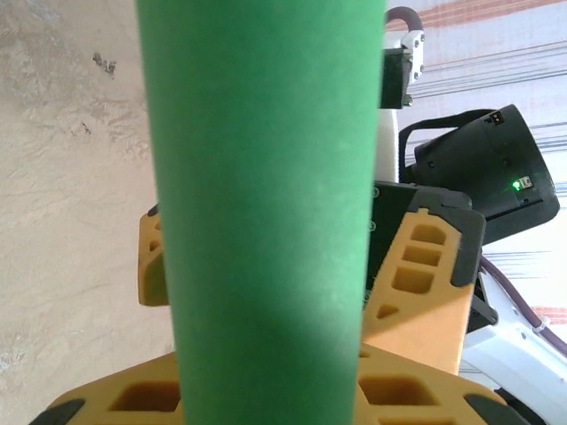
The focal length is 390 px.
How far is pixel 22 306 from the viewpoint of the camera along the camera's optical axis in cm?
26.8

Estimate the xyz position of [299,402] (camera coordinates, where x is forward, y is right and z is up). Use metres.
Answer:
(0.048, 0.002, -0.023)

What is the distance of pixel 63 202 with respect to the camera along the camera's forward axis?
1.011ft

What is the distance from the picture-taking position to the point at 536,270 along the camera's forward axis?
636mm

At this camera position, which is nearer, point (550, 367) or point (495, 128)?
point (495, 128)

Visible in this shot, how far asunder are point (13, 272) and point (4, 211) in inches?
1.70

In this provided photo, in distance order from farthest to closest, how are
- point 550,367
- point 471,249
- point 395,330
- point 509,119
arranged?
point 550,367 > point 509,119 > point 471,249 > point 395,330

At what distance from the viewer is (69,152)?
1.040 feet

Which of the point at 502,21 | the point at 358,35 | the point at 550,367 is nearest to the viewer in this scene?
the point at 358,35

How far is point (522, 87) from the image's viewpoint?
61.0 cm

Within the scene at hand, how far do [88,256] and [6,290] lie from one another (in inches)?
3.05

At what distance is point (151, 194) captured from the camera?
0.424 metres

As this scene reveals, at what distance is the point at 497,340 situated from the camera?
29.1cm

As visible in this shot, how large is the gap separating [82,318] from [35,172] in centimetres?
12.5

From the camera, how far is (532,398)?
0.328m

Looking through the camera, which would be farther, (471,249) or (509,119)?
(509,119)

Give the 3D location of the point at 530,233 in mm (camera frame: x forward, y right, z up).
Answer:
(610, 378, -32)

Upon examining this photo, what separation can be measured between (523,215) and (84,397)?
0.779ft

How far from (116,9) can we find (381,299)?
0.410 meters

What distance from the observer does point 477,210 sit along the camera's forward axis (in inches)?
8.89

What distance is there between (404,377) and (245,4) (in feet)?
0.217

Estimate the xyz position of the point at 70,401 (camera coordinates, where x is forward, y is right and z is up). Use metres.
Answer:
(0.063, -0.035, -0.031)

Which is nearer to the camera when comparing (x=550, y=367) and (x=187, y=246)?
(x=187, y=246)
